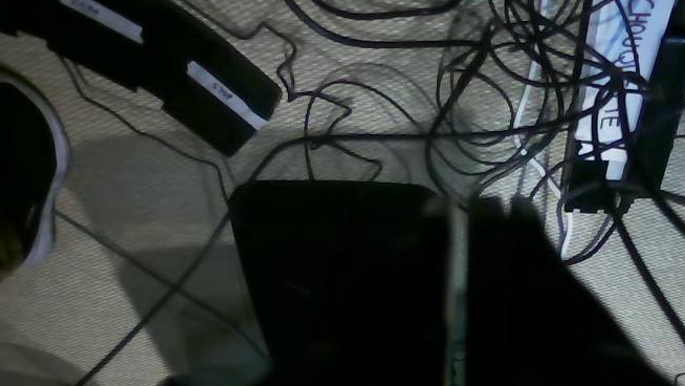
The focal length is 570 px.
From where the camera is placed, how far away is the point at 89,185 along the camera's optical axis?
2.895 ft

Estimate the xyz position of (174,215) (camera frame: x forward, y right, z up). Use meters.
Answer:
(0.875, -0.225, -0.036)

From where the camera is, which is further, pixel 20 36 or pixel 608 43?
pixel 20 36

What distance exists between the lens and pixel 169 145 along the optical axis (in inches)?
32.04

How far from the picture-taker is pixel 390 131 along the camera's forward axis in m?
0.72

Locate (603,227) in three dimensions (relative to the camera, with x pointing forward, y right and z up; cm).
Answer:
(73.2, 35.7, -4.3)

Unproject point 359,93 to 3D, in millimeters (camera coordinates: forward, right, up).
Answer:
(706, 25, 115)

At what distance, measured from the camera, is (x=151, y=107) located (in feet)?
2.59

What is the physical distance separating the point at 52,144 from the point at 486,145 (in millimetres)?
536

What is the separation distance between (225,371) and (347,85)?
0.58m

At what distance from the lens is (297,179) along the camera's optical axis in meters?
0.80

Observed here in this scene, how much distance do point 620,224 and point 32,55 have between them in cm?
75.5

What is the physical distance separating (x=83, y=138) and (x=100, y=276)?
0.798 ft

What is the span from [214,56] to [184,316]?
45.7 centimetres

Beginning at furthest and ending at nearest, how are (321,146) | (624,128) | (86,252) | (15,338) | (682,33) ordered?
(15,338) > (86,252) > (321,146) > (624,128) > (682,33)

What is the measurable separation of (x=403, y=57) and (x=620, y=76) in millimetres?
243

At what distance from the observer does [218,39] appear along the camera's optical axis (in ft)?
2.35

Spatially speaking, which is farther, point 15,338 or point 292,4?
point 15,338

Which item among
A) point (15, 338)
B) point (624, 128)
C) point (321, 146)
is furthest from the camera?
point (15, 338)

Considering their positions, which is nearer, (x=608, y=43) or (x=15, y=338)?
(x=608, y=43)

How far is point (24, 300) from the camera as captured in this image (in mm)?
1051

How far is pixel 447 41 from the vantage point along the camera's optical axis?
0.64 metres

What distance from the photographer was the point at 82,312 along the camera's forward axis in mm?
1036
